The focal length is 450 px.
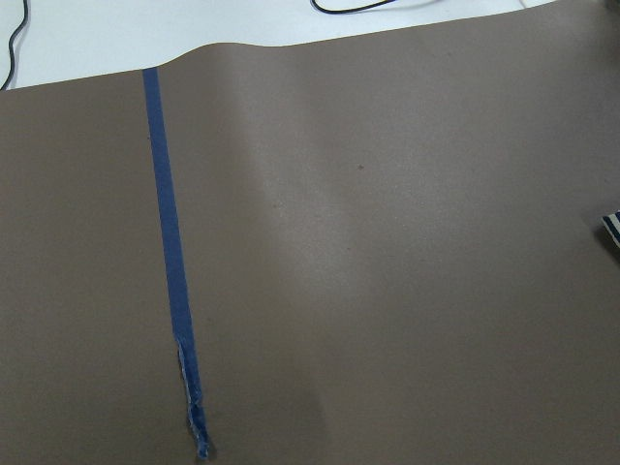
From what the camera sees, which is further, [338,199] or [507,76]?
[507,76]

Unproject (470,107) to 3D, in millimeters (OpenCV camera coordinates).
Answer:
(110, -89, 311)

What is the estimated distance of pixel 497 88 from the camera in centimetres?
32.0

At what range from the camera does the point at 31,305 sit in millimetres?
241

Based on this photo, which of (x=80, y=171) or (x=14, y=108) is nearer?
(x=80, y=171)

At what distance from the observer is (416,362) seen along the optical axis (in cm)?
23.1

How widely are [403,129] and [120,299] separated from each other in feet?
0.669

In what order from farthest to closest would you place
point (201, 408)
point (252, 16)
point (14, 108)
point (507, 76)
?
point (252, 16), point (507, 76), point (14, 108), point (201, 408)

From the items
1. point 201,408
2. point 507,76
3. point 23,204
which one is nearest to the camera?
point 201,408

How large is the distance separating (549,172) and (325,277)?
0.162m

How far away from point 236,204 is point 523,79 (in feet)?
0.739

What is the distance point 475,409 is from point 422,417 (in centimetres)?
2.7

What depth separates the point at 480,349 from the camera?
0.771ft

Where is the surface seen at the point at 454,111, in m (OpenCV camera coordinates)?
(0.099, -0.085, 0.309)

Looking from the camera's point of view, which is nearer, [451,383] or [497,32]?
[451,383]

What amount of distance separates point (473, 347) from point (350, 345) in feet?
0.211

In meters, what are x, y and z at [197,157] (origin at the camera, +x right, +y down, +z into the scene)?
(-0.072, -0.049, 0.286)

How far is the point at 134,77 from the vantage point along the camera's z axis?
316 millimetres

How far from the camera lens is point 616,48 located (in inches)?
13.42

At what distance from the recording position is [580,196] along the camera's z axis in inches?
11.02

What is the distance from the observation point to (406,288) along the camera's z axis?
25.0cm

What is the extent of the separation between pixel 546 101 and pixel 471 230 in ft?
0.408

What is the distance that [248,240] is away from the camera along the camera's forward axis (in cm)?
26.0
